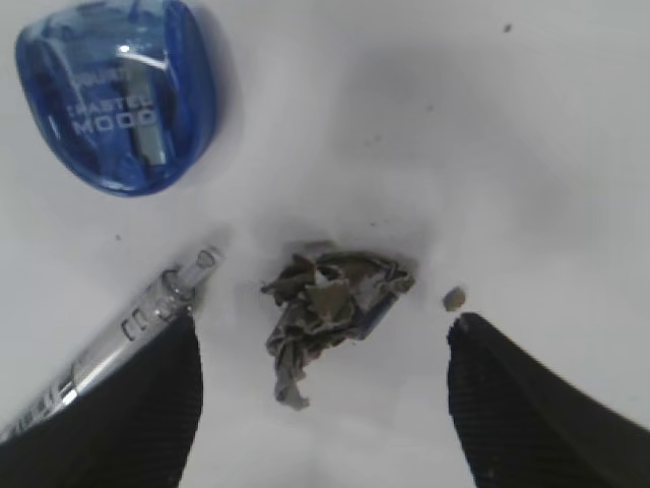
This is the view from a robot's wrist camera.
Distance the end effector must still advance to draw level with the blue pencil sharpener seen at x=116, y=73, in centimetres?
0.6 cm.
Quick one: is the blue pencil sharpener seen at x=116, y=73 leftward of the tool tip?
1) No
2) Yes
2)
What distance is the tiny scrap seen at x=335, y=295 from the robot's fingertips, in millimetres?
9 mm.
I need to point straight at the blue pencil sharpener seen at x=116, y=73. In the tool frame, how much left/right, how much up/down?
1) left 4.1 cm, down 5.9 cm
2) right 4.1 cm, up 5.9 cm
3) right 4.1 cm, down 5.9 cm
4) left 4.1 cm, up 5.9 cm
4)
